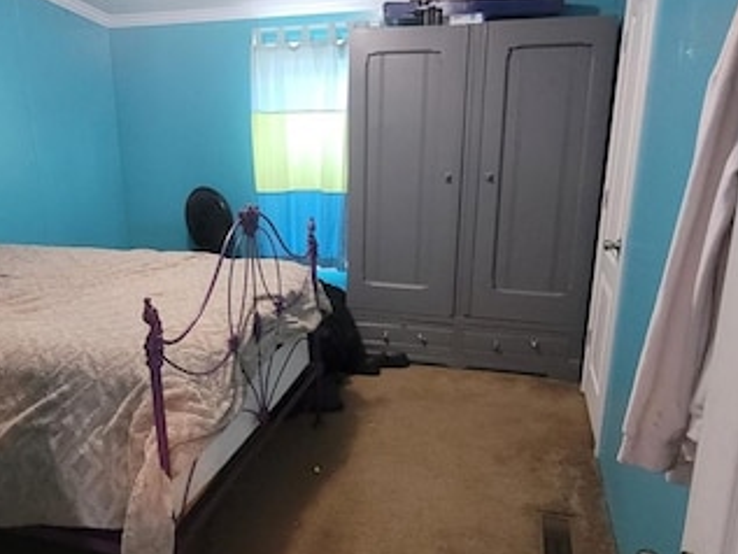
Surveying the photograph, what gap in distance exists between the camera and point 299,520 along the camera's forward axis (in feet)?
6.68

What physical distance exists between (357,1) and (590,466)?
3061mm

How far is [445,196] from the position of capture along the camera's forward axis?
333cm

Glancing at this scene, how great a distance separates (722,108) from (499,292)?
2586 millimetres

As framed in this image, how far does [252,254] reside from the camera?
6.79ft

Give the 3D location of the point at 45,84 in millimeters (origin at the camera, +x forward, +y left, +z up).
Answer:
(3348, 2049, 1210)

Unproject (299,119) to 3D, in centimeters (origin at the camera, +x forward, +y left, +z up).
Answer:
(387, 51, 109)

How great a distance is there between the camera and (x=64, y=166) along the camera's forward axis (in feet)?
11.6

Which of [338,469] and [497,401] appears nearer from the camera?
[338,469]

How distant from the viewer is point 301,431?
8.79 feet

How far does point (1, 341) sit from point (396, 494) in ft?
4.98

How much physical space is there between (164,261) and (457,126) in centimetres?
179

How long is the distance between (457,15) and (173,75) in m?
2.08

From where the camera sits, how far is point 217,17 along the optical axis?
152 inches

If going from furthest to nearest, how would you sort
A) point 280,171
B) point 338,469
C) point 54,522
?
1. point 280,171
2. point 338,469
3. point 54,522

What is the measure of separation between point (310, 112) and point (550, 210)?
1.72 m

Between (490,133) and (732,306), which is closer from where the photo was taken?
(732,306)

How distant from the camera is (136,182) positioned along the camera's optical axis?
13.8 feet

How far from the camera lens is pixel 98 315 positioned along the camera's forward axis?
173 cm

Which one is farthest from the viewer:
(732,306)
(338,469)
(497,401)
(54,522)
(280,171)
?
(280,171)

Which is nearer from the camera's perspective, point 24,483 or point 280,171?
point 24,483

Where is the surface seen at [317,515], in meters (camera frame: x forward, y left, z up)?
(2.07, 0.20, -0.89)

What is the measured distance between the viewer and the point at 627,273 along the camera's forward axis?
7.06 ft
